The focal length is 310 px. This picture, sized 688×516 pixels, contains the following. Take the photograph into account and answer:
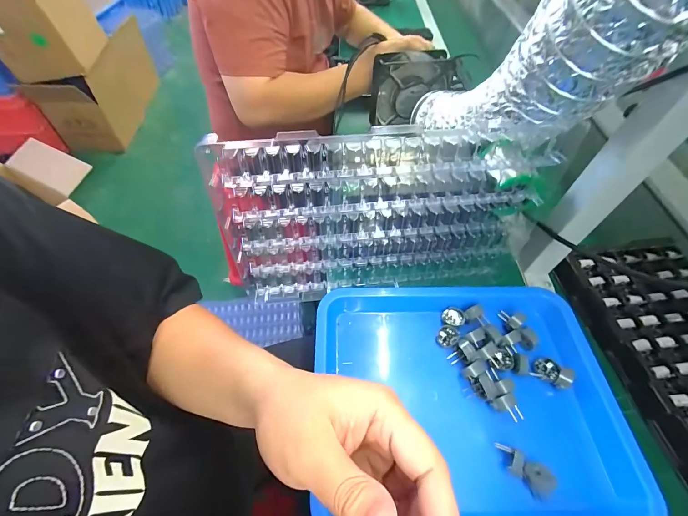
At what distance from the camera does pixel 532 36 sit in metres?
0.295

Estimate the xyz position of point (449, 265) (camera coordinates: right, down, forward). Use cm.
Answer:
(15.2, 1.2, 45.3)

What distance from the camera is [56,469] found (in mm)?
181

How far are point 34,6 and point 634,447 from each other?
7.123 ft

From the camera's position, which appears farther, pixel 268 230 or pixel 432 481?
pixel 268 230

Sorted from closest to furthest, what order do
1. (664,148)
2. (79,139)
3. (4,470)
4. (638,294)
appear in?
(4,470) → (664,148) → (638,294) → (79,139)

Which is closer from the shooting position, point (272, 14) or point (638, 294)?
point (638, 294)

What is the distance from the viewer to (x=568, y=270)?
470 mm

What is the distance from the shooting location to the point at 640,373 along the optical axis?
0.390m

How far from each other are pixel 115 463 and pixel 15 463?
0.063m

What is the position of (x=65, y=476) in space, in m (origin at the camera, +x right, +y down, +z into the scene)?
(-0.164, 0.128, 0.184)

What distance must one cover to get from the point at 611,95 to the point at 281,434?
39.5cm

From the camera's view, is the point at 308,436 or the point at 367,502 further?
the point at 308,436

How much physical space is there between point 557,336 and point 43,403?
1.677ft

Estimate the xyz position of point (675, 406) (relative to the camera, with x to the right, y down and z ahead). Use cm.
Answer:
(38.8, 17.3, 36.6)

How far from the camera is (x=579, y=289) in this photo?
0.456 metres

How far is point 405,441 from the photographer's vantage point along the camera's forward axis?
0.163 metres

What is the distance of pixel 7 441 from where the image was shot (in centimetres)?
16.2

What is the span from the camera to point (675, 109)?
0.282m

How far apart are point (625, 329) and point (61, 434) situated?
598mm

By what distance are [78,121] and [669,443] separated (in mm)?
2328

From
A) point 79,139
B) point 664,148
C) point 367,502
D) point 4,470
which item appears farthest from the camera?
point 79,139

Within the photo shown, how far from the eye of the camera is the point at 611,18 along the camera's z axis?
22.5 cm
